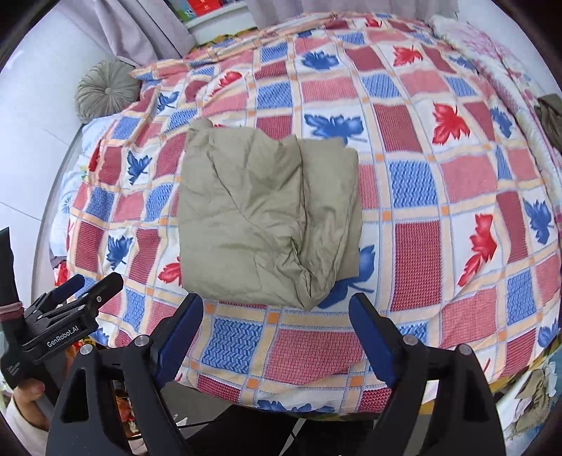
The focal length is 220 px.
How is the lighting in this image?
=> The scene is brightly and fairly evenly lit.
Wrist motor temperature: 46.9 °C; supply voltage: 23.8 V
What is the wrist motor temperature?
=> 46.9 °C
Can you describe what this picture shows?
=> A pair of grey-green shorts lies on a patchwork-style bedspread with red and blue flowers, with black gripper parts at the bottom of the view.
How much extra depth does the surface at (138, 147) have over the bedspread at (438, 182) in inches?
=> 10.3
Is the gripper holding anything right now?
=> No, the gripper's jaws are apart and nothing is held between them.
